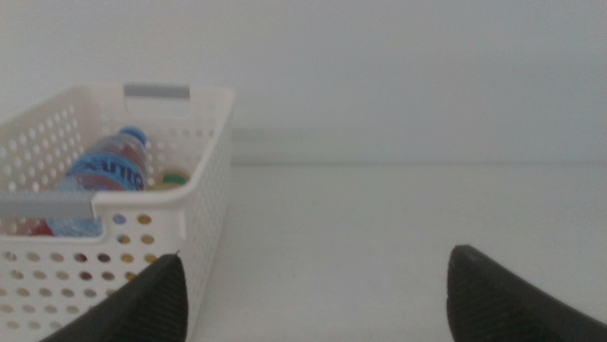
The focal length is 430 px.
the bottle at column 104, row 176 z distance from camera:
36.7 cm.
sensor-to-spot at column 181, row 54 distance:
58.7 cm.
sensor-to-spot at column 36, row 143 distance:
42.4 cm.
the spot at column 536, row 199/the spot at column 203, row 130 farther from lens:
The spot at column 536, row 199.
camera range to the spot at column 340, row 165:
68.3 cm.
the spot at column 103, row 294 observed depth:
30.0 cm.
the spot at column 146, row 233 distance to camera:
27.7 cm.
